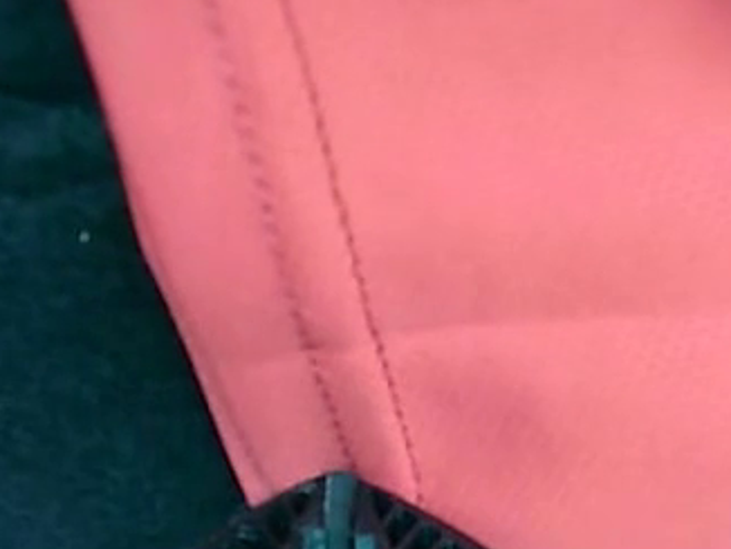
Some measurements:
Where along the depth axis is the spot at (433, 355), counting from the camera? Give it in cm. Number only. 13.3
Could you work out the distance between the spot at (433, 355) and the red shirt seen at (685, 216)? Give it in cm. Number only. 3.7
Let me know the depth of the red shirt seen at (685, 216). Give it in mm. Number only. 130
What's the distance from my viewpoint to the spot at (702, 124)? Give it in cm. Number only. 13.0
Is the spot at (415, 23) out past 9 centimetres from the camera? yes
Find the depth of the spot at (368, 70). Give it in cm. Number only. 12.9
